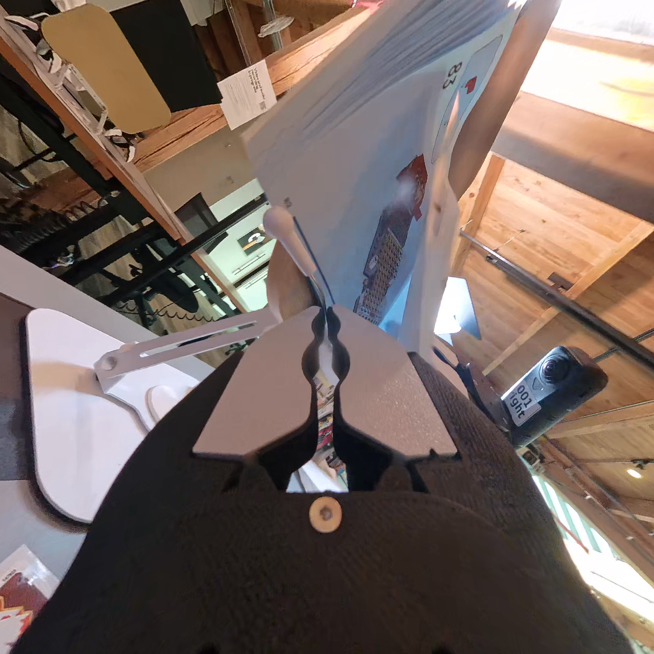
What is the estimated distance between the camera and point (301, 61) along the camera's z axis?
209.3 centimetres

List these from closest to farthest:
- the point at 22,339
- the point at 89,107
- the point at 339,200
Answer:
the point at 339,200, the point at 22,339, the point at 89,107

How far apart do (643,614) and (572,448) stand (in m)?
2.464

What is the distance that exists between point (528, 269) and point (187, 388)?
3.687 metres

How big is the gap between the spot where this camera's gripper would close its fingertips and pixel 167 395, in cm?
20.7

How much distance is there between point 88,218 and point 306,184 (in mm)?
1845

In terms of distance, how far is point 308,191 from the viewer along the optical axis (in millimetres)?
101

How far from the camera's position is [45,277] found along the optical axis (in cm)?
23.8

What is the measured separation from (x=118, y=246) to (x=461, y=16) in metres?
1.907

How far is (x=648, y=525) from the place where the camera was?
3.692 m

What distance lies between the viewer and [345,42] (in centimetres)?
8.6

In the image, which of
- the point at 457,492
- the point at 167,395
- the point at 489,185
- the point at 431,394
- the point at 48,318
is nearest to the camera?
the point at 457,492

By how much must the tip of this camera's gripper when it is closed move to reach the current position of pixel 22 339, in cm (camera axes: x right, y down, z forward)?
(-19.5, 1.7, 3.2)

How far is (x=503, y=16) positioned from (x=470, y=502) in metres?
0.169

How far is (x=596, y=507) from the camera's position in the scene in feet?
14.153

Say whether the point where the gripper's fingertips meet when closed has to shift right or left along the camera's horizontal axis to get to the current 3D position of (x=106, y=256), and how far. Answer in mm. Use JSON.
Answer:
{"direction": "left", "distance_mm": 1220}

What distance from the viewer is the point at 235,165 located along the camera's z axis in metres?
4.405

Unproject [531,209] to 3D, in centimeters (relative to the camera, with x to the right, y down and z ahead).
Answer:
(194.6, -111.5, 260.6)

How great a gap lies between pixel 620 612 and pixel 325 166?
7.589m

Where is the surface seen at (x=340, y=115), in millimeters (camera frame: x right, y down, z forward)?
(5, -73, 94)

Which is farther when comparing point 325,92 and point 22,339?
point 22,339

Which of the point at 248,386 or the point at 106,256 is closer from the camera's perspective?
the point at 248,386

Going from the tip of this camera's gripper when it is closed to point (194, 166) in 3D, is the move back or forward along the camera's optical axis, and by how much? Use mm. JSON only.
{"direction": "forward", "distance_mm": 3972}

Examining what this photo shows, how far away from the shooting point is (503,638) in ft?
0.123

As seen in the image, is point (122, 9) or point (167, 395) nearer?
point (167, 395)

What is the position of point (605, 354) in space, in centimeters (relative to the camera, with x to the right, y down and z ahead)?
(282.9, 27.8, 278.4)

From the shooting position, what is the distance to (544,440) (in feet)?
14.843
